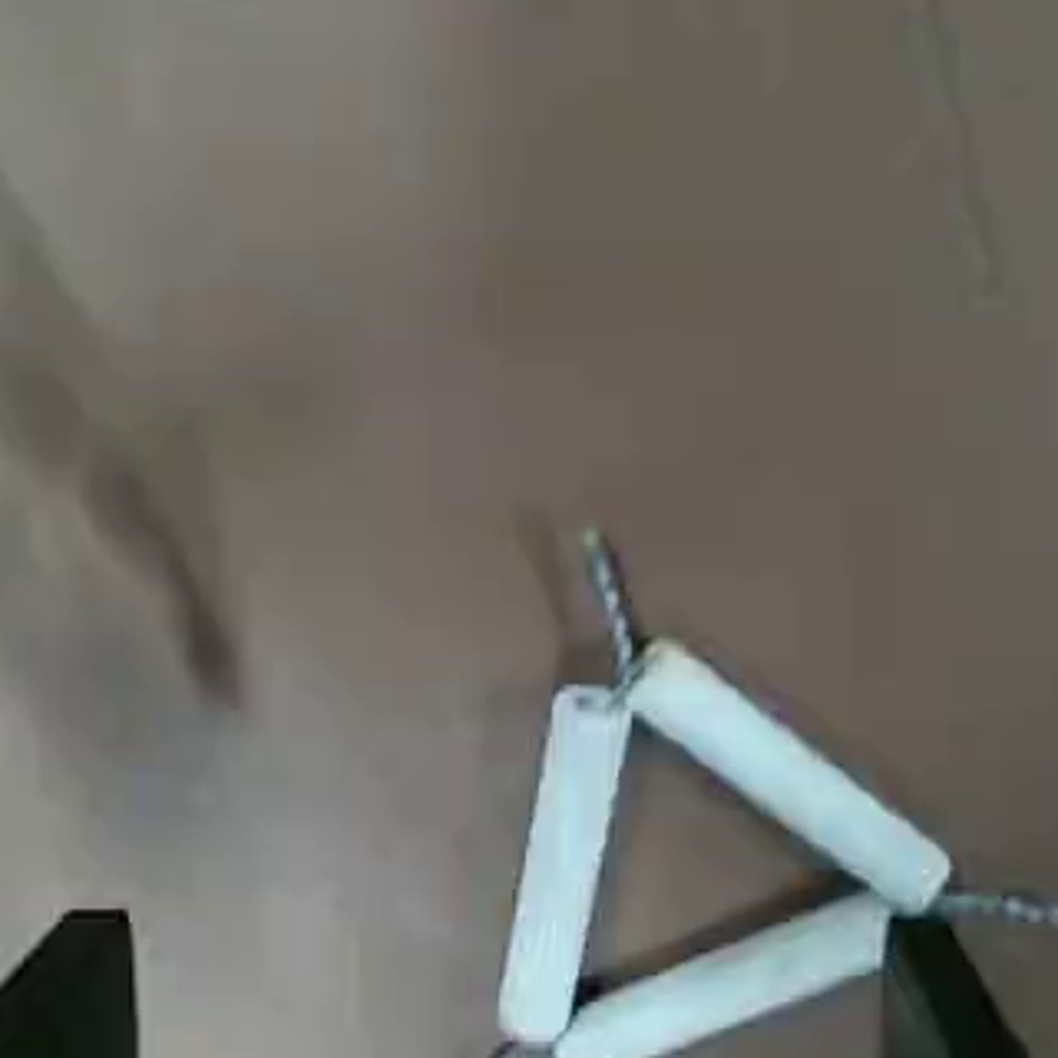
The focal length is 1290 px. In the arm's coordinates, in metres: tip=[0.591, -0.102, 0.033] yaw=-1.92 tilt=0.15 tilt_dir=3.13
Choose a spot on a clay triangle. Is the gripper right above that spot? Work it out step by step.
Clay triangle: at (695, 864)
Spot straight below the gripper: (520, 794)
Offset right in the image ~ 0.026 m
Offset up in the image ~ -0.013 m
Image right, in the arm's axes = (cos(yaw), sin(yaw)) = (cos(-1.92), sin(-1.92)) = (-0.342, -0.940)
Image up, in the arm's axes = (-sin(yaw), cos(yaw)) = (0.940, -0.342)
Move = offset right * image right + offset up * image up = 0.026 * (-0.342, -0.940) + (-0.013) * (0.940, -0.342) = (-0.021, -0.020) m
Goal = tip + move = (0.591, -0.102) + (-0.021, -0.020) = (0.570, -0.122) m
Distance to move = sqrt((-0.021)**2 + (-0.020)**2) = 0.029 m
Lined up (within 0.02 m)? 0.029 >= 0.02, so no
